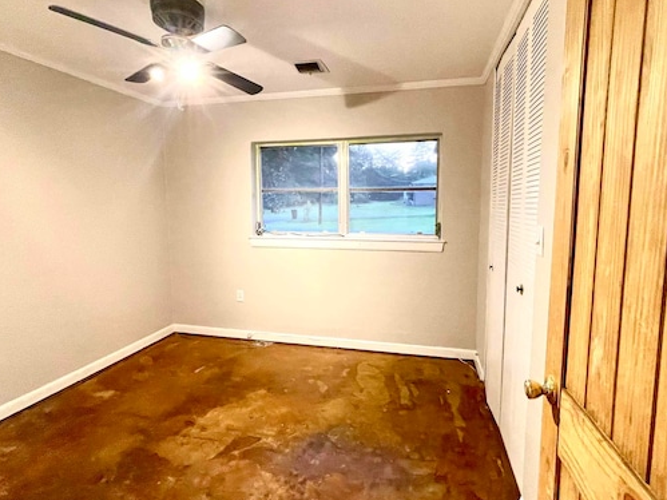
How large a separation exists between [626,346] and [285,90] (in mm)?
3329

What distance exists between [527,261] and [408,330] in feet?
6.16

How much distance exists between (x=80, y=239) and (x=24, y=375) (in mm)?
1021

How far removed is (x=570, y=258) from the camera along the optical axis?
76cm

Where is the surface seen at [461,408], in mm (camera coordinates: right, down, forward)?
(889, 1082, 2466)

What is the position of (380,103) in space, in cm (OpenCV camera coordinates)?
(43, -130, 316)

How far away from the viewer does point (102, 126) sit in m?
3.13

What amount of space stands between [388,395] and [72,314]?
2529mm

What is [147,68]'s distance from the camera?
7.35ft

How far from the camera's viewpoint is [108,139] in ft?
10.5

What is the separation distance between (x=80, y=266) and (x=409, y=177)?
2.84 meters

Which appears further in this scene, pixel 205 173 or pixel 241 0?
pixel 205 173

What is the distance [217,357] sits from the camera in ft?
11.2

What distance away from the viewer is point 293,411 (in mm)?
2517

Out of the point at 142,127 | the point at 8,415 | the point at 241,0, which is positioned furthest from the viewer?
the point at 142,127

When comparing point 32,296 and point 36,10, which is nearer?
point 36,10

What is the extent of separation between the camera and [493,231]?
2436 mm

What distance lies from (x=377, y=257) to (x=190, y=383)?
6.14 feet

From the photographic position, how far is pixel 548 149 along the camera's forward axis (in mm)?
1300

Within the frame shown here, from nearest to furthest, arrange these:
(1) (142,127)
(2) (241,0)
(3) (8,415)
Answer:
1. (2) (241,0)
2. (3) (8,415)
3. (1) (142,127)

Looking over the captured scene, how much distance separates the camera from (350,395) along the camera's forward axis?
2.69 meters

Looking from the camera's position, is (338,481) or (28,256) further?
(28,256)

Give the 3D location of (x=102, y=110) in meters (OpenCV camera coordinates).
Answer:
(-1.92, -1.18, 3.12)
